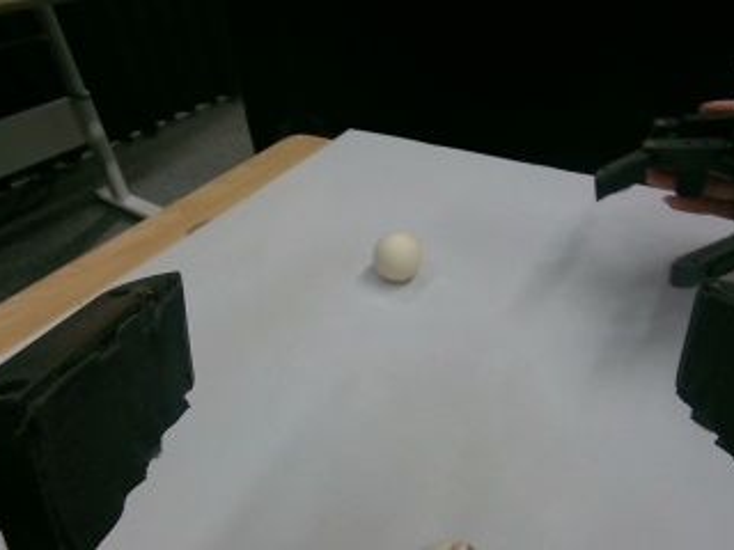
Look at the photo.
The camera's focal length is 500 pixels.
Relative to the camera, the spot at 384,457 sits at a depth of 291 mm.
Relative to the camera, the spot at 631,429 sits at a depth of 292 mm.
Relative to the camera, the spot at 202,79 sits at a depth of 2392 mm.
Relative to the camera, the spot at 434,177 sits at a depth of 555 mm.
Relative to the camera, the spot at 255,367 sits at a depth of 353 mm.
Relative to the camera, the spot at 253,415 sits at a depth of 320 mm.
